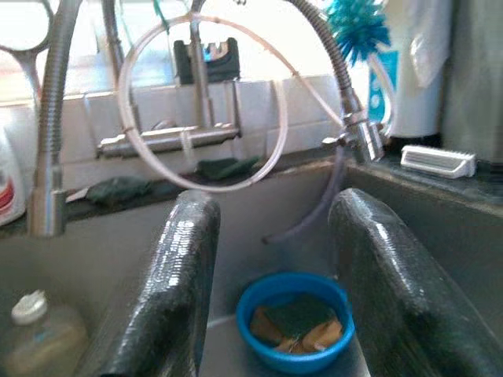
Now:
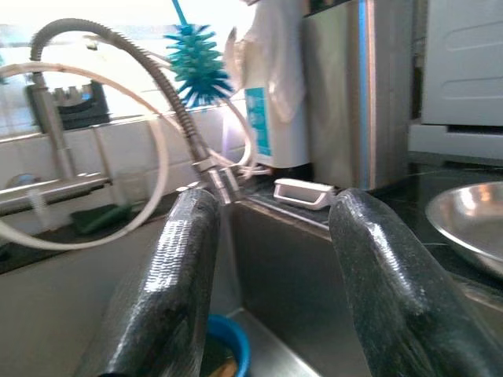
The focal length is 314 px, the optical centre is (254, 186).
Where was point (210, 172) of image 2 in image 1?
[360, 125]
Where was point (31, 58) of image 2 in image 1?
[195, 9]
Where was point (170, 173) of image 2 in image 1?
[288, 133]
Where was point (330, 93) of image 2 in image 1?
[484, 55]
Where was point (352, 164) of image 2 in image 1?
[499, 135]
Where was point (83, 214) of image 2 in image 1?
[210, 163]
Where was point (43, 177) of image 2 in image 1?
[183, 124]
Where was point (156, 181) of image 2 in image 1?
[277, 139]
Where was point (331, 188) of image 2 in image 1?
[473, 156]
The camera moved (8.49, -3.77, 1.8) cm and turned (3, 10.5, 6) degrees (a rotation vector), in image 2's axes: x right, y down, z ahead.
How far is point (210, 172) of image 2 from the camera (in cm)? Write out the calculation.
In image 1: (360, 125)
Lens distortion: small
With the camera's turn undone = (360, 125) rotated by (-3, -10.5, -6) degrees = (293, 137)
Disparity in x = 293 − 210 = 83 px
Pixels from centre = 293 − 254 = 39 px
Depth = (focal length × move right − pixels from centre × move ahead) / disparity = (314 × 8.49 − 39 × 1.8) / 83 = (2665.86 − 70.2) / 83 = 2595.66 / 83 = 31.3 cm
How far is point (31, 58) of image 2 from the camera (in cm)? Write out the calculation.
In image 1: (195, 9)
Lens distortion: small
With the camera's turn undone = (195, 9) rotated by (-3, -10.5, -6) degrees = (117, 31)
Disparity in x = 117 − 31 = 86 px
Pixels from centre = 117 − 254 = -137 px
Depth = (focal length × move right − pixels from centre × move ahead) / disparity = (314 × 8.49 − (-137) × 1.8) / 86 = (2665.86 − (-246.6)) / 86 = 2912.46 / 86 = 33.9 cm
